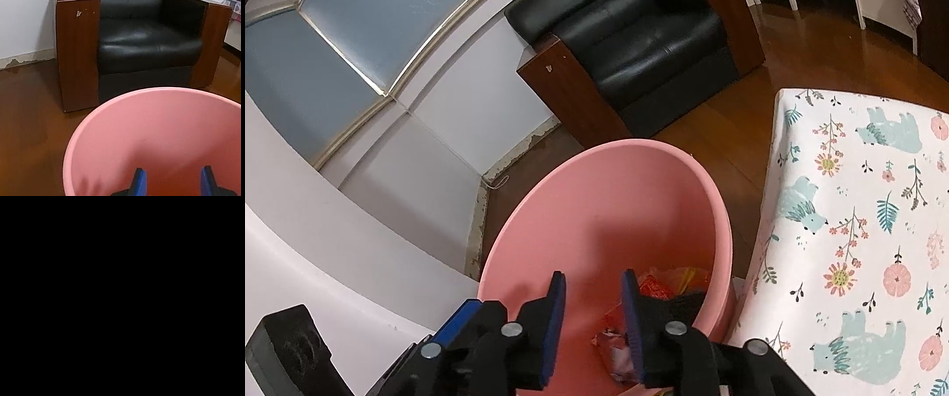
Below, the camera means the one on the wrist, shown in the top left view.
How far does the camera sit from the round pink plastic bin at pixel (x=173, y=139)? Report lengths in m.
Roughly 0.288 meters from the viewpoint.
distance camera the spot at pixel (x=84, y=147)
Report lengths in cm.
Roughly 20.2 centimeters.
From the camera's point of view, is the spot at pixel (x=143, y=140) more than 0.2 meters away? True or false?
true
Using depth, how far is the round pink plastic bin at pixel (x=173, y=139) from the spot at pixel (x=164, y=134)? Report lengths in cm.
About 1.6 centimeters apart.
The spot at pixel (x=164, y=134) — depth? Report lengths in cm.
Approximately 28.4 centimeters.
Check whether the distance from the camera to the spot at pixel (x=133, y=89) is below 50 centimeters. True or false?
false
